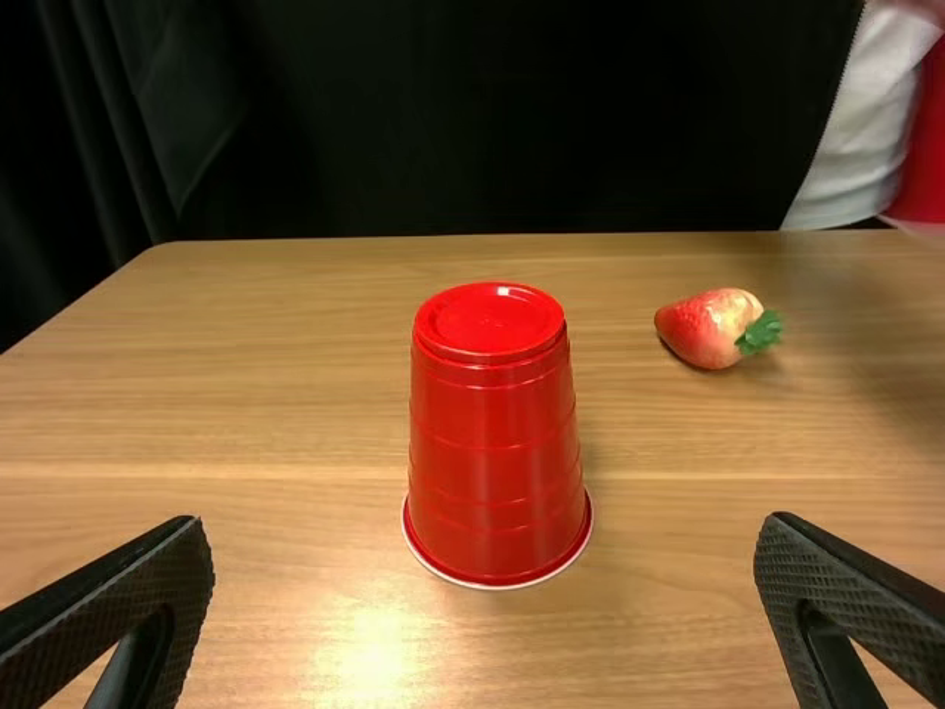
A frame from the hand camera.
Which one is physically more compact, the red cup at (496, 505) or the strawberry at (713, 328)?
The strawberry
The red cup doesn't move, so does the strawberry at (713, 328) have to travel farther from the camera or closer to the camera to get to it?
Closer
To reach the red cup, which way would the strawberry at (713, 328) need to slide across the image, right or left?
Left
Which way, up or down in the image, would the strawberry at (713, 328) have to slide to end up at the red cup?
Down
